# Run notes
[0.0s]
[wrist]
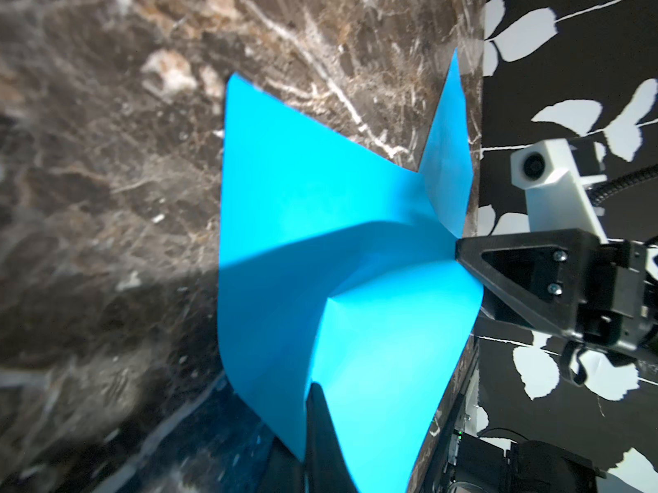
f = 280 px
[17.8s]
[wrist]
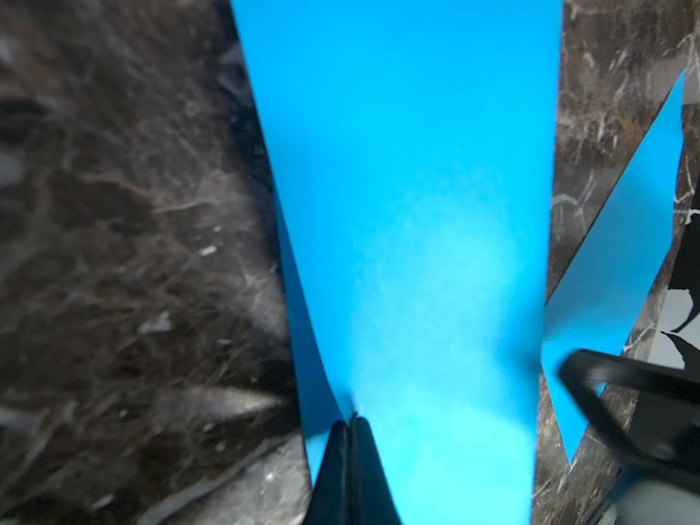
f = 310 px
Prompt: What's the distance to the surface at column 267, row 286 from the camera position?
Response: about 8.2 cm

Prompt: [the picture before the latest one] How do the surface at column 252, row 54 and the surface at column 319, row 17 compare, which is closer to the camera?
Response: the surface at column 252, row 54

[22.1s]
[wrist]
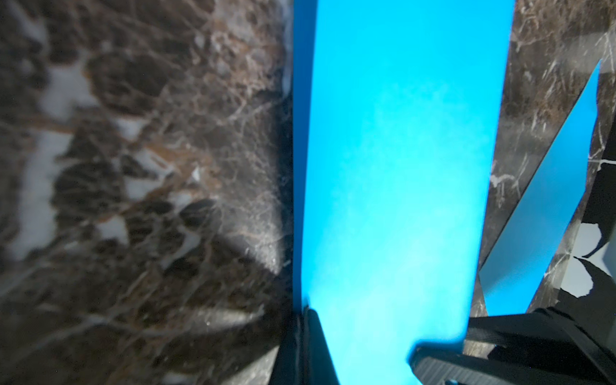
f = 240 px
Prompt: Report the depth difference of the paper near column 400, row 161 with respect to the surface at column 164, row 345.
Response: about 2.4 cm

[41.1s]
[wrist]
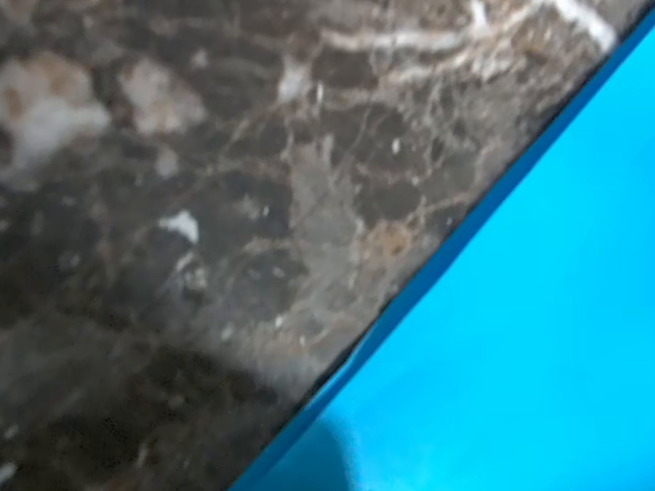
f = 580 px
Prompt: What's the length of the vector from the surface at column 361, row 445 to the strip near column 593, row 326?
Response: about 6.3 cm

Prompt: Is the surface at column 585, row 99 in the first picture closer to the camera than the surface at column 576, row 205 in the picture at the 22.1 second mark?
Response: nope

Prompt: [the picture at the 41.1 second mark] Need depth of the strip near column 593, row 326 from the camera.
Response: about 13.1 cm

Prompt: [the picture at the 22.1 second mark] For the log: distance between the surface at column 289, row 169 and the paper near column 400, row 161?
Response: about 4.4 cm

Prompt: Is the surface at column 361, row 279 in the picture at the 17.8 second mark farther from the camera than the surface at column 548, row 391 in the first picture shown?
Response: nope

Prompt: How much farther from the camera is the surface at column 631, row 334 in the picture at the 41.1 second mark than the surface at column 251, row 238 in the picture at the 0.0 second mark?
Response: 3.4 cm

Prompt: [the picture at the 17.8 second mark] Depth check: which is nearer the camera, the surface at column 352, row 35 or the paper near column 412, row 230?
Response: the surface at column 352, row 35

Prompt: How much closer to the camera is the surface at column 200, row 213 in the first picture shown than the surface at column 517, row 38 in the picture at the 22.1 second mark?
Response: 6.9 cm

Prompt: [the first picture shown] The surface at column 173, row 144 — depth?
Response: about 8.0 cm

